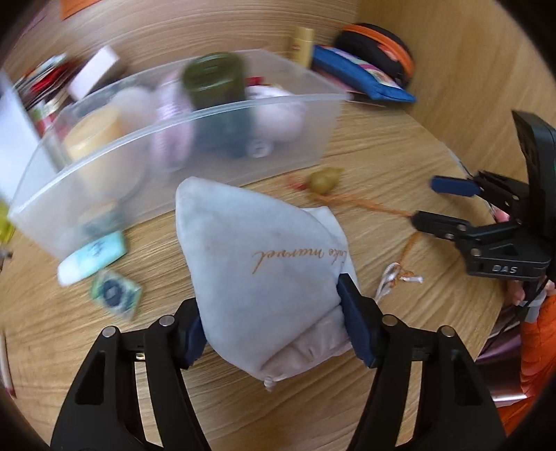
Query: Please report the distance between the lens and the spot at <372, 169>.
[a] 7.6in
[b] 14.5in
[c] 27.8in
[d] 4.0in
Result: a
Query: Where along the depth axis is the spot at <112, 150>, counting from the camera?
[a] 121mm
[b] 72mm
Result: b
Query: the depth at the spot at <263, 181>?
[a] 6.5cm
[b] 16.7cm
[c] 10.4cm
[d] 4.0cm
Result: b
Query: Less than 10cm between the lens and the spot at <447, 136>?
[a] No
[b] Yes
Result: a
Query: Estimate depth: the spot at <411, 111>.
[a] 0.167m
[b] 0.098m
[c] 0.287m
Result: c
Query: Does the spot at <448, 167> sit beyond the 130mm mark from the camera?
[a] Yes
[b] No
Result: a
